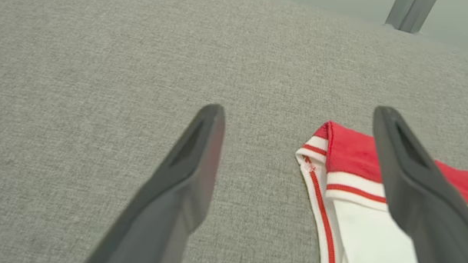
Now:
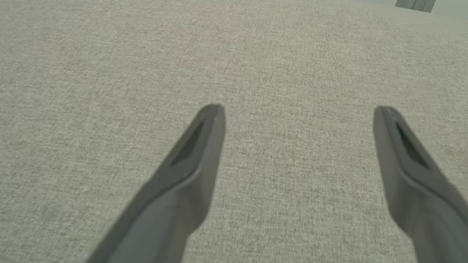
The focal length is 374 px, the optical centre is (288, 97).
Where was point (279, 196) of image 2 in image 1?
[272, 236]
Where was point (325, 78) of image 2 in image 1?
[321, 108]
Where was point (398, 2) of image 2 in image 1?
[390, 16]
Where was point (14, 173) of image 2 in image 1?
[0, 197]
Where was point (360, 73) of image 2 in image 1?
[355, 104]
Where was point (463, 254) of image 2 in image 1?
on the gripper
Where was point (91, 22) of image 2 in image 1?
[85, 26]
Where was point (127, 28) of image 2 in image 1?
[122, 36]
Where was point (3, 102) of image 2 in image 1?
out of view
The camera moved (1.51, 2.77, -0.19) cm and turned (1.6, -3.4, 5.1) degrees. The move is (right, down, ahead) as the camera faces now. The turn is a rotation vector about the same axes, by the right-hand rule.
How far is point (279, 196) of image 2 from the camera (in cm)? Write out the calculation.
In image 1: (272, 236)
Lens distortion: small
Without the rotation = (272, 236) rotated by (-1.6, 3.4, -5.1) degrees = (307, 248)
Disparity in y = 248 - 196 = 52 px
Pixels from centre = 248 - 97 = 151 px
Depth = (focal length · move down - pixels from centre · move ahead) / disparity = (374 · 2.77 - 151 · (-0.19)) / 52 = (1035.98 - (-28.69)) / 52 = 1064.67 / 52 = 20.5 cm
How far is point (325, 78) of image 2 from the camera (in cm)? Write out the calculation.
In image 1: (321, 108)
Lens distortion: small
Without the rotation = (321, 108) rotated by (-1.6, 3.4, -5.1) degrees = (345, 115)
Disparity in y = 115 - 78 = 37 px
Pixels from centre = 115 - 97 = 18 px
Depth = (focal length · move down - pixels from centre · move ahead) / disparity = (374 · 2.77 - 18 · (-0.19)) / 37 = (1035.98 - (-3.42)) / 37 = 1039.4 / 37 = 28.1 cm
